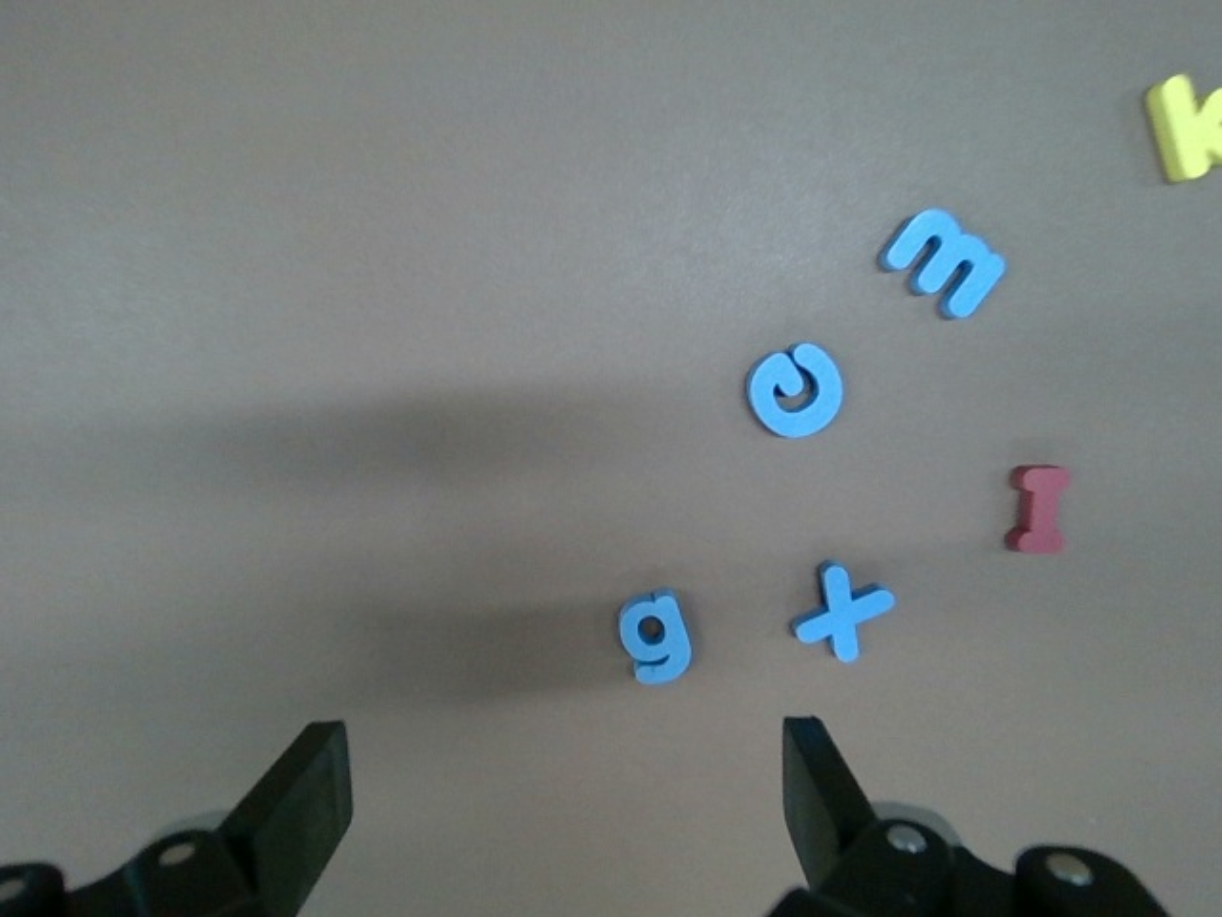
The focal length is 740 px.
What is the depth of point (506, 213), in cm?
25.1
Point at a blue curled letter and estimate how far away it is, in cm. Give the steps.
Location: (783, 373)
Edge pixels: (756, 411), (838, 370)
Apparent span = sqrt((838 - 756)^2 + (411 - 370)^2) = 92 px
Actual span ≈ 3.1 cm
Distance = focal length * actual span / apparent span = 740 * 3.1 / 92 = 24.9 cm
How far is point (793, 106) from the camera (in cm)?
24.6
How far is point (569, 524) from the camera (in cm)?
27.0
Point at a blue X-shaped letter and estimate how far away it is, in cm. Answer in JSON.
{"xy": [833, 621], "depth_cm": 27.1}
